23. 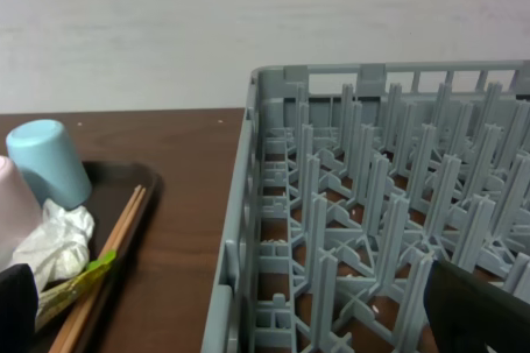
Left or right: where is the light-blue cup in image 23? Left.
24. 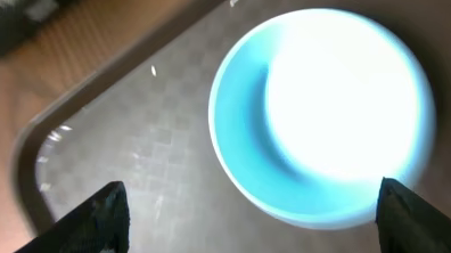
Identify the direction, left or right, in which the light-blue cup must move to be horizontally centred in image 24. Left.
